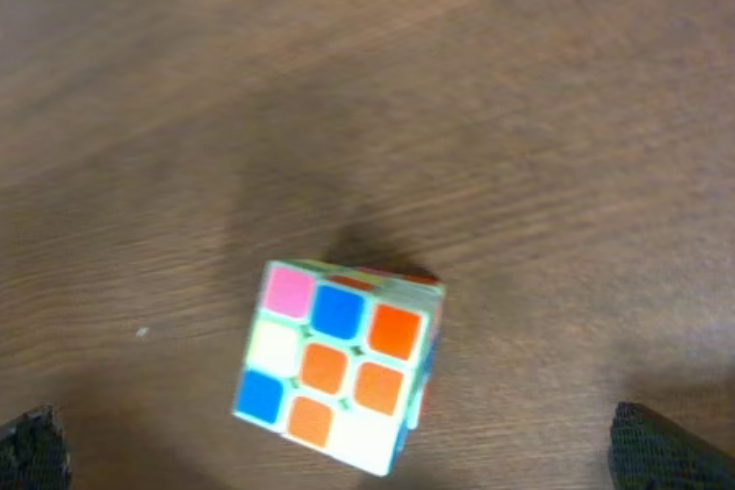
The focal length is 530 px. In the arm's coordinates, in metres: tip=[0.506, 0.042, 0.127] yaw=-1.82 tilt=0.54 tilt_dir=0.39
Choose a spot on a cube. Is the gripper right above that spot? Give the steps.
Cube: pixel (338, 364)
Going straight down, the gripper lands at: (407, 353)
Error right in the image ≈ -0.022 m
Error up in the image ≈ -0.006 m
Image right, in the arm's axes = (cos(yaw), sin(yaw)) = (cos(-1.82), sin(-1.82)) = (-0.247, -0.969)
Image up, in the arm's axes = (-sin(yaw), cos(yaw)) = (0.969, -0.247)
Move = error right · image right + error up · image up = -0.022 · (-0.247, -0.969) + (-0.006) · (0.969, -0.247) = (0.000, 0.023) m
Goal = tip + move = (0.506, 0.042) + (0.000, 0.023) = (0.506, 0.065) m
Distance to move = √(0.000² + 0.023²) = 0.023 m
Lined up (within 0.02 m)? 0.023 ≥ 0.02, so no
